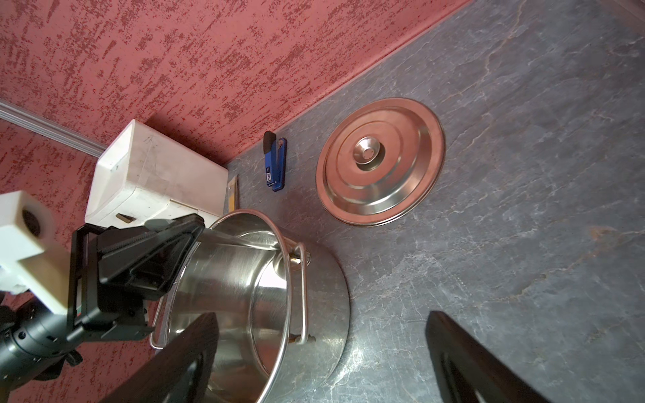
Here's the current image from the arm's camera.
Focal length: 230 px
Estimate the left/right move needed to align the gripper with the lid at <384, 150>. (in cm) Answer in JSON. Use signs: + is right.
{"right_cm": 12.0}
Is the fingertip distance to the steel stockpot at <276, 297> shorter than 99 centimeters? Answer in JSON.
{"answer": true}
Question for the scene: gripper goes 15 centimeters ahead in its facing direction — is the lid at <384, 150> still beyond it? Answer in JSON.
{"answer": true}
